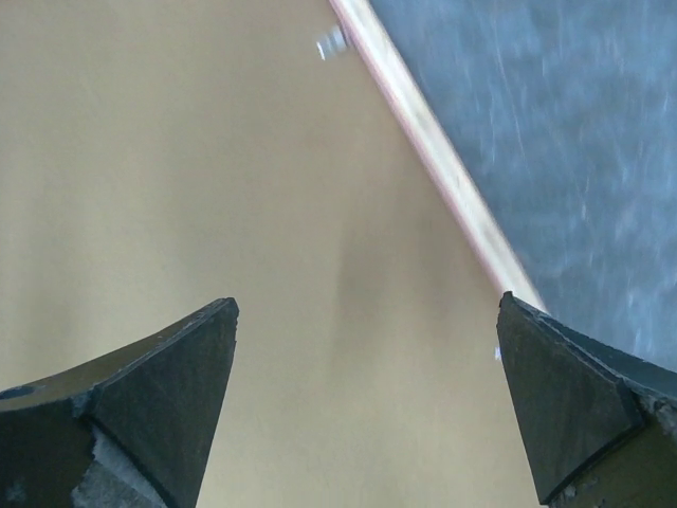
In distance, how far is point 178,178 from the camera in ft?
0.850

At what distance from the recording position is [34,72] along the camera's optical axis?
0.847 ft

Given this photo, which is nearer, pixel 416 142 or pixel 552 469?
pixel 552 469

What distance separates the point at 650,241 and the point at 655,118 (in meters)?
0.075

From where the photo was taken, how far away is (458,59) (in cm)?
26.0

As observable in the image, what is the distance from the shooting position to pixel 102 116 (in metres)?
0.259

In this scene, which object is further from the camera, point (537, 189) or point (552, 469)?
point (537, 189)

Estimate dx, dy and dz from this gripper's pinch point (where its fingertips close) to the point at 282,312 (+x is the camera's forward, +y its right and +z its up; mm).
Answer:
(111, -40, -16)

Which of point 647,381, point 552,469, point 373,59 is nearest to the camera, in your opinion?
point 647,381

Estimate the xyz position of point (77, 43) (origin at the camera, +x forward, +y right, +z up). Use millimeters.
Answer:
(258, -141, 114)

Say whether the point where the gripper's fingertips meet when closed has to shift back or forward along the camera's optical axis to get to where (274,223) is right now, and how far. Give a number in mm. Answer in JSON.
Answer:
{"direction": "forward", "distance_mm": 111}

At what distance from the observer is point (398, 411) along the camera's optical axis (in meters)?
0.261

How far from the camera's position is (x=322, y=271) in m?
0.260

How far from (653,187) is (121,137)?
1.015ft

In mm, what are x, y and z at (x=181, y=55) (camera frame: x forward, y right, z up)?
(259, -86, 110)

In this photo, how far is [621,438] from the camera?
0.072m

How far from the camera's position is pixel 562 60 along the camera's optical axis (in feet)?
0.852

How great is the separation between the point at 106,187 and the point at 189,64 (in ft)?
0.270

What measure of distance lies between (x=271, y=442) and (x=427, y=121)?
0.202 m

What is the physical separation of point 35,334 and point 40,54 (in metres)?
0.152

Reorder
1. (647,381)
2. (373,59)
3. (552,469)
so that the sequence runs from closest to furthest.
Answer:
(647,381), (552,469), (373,59)

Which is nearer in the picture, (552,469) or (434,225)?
(552,469)

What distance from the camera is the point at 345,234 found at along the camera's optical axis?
0.260m

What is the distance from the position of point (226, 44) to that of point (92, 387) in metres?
0.228

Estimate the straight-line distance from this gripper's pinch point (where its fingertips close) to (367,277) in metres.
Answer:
0.112

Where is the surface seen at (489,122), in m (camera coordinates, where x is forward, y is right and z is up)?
(0.260, 0.088, 0.077)

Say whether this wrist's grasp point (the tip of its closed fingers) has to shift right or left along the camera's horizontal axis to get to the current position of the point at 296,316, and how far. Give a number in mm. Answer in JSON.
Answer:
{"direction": "left", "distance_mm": 32}
